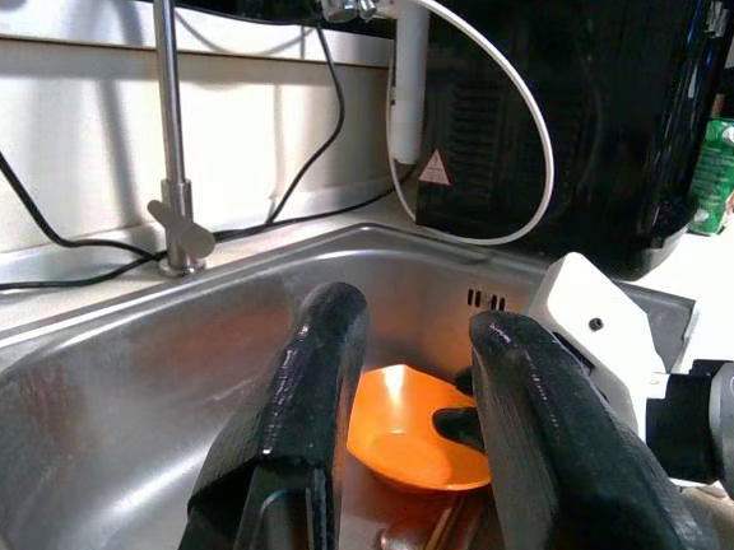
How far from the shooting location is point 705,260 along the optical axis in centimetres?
65.3

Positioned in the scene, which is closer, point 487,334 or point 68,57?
point 487,334

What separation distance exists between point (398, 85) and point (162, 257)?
0.372 m

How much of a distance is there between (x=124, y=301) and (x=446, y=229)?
403 millimetres

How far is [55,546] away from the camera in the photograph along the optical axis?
377 millimetres

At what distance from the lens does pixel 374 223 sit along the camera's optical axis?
0.714m

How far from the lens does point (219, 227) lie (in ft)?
2.004

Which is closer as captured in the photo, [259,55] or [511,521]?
[511,521]

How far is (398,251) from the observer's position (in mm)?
628

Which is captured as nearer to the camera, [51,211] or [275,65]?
[51,211]

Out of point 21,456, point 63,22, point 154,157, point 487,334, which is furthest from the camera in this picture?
point 154,157

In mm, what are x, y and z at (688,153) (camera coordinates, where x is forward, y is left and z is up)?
(625, -393, 149)

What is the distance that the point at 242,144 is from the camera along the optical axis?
0.619m

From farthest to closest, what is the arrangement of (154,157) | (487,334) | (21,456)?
(154,157) → (21,456) → (487,334)

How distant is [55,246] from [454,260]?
41.5 cm

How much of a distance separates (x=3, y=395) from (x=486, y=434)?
36.6 cm

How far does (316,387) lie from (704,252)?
765 mm

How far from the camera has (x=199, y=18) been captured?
49.1 cm

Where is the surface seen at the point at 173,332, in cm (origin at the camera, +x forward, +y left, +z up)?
(46.8, 17.8, -5.4)

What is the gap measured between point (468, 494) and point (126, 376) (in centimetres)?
33.5

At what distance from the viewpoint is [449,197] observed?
2.179 ft

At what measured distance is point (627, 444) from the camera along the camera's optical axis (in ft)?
0.199

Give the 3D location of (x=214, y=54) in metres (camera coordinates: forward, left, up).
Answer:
(0.531, 0.158, 0.229)
